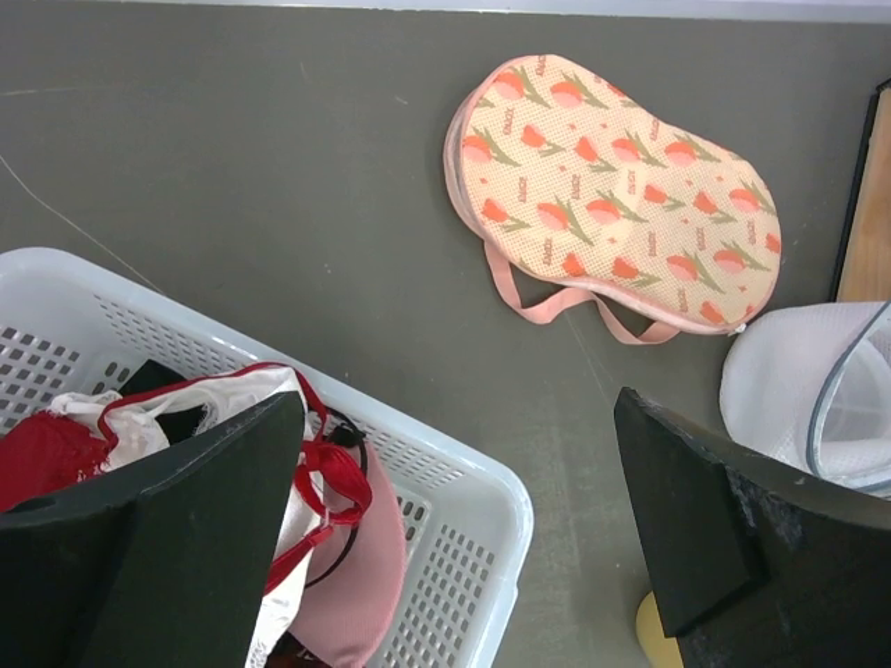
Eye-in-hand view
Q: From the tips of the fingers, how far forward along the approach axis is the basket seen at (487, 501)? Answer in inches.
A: About 2.3 in, forward only.
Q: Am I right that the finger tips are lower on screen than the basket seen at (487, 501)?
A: No.
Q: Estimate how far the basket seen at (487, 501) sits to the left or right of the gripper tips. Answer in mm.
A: From here, 21 mm right.
